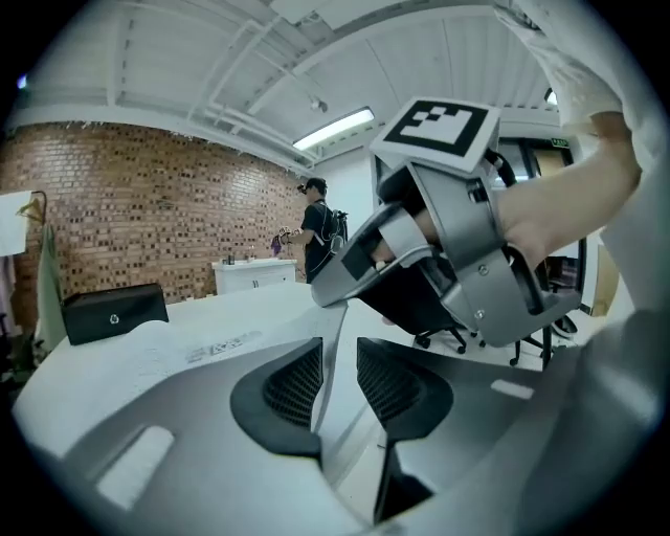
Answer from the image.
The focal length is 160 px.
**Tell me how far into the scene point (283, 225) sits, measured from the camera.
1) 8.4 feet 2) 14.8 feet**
1)

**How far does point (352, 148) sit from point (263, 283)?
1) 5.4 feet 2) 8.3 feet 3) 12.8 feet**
2)

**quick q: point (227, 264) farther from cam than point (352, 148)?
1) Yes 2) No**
2)

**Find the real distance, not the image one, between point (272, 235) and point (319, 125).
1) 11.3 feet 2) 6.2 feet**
2)

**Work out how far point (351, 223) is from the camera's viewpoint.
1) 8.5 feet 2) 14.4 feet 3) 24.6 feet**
1)

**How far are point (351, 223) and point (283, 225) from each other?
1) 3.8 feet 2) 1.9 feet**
1)

